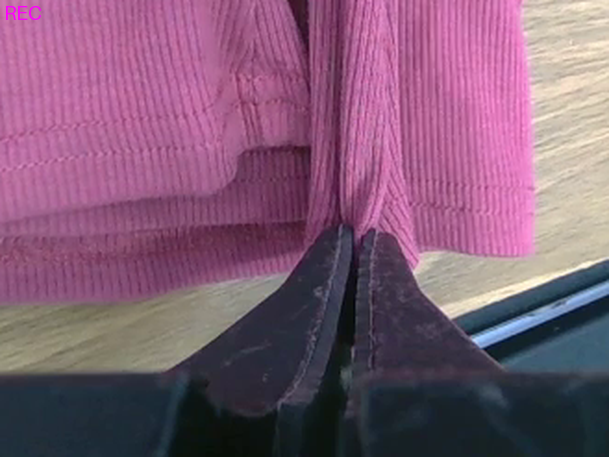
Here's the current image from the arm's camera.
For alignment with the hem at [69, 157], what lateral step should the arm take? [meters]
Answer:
left by 0.054 m
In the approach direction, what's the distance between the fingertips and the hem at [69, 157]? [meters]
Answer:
0.005 m
